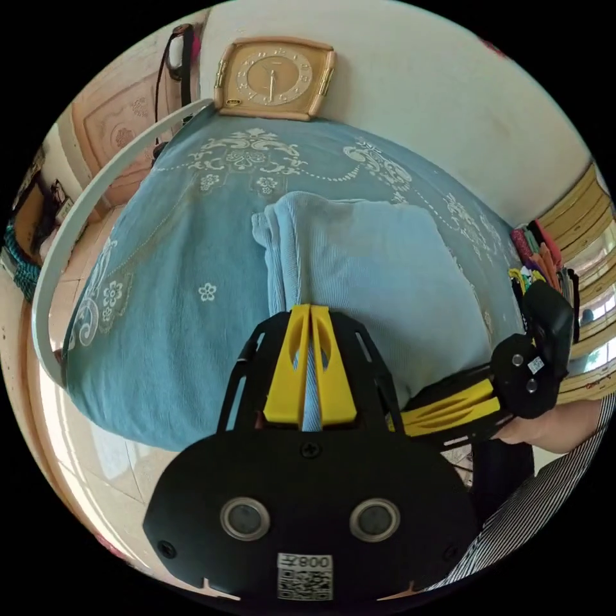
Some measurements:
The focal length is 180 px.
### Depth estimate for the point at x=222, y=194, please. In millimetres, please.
263 millimetres.

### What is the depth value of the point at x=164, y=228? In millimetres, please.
216 millimetres from the camera.

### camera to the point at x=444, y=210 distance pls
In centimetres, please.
About 46.9 centimetres.

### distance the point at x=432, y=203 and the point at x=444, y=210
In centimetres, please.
~6.3 centimetres

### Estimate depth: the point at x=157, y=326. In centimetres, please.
About 17.6 centimetres from the camera.

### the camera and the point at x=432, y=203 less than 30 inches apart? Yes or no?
Yes.

